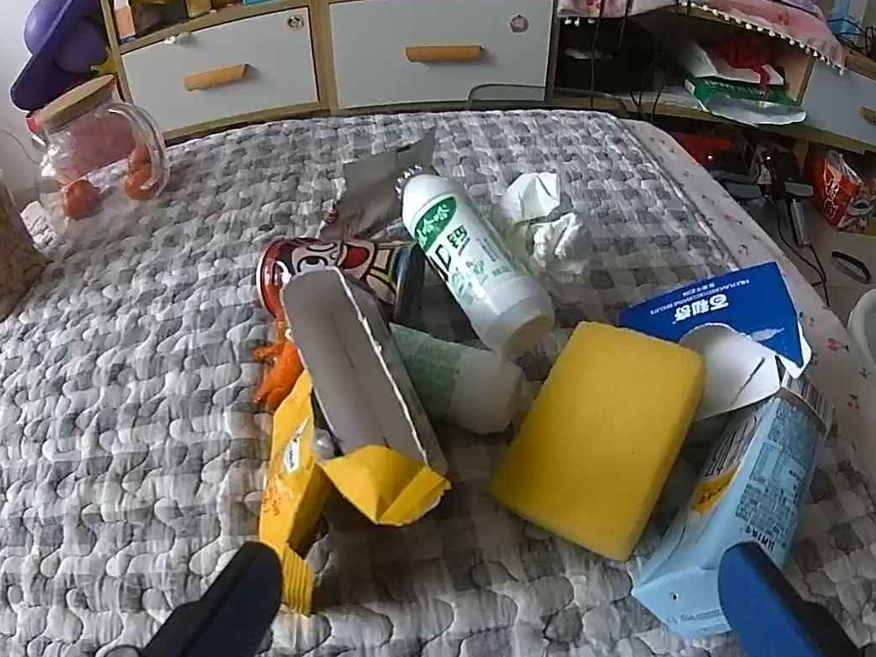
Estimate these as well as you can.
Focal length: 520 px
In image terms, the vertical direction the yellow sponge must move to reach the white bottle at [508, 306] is up.
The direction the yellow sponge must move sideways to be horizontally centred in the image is left.
